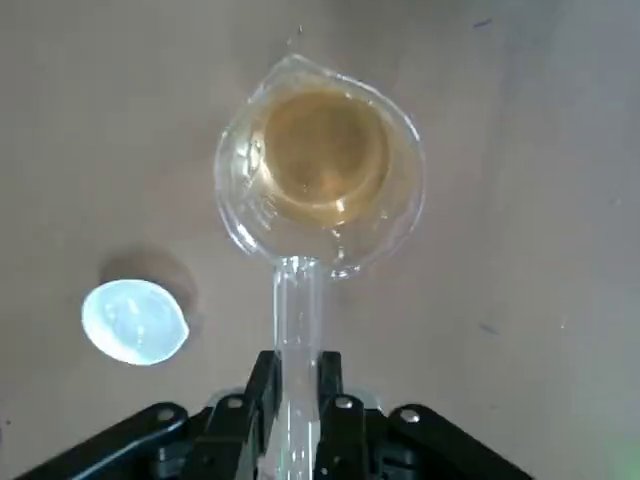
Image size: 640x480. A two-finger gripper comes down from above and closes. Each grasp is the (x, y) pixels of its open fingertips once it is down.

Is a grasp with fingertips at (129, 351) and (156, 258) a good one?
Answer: Yes

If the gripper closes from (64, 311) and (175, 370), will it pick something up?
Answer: No

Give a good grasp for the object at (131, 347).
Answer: [[83, 277], [199, 338]]

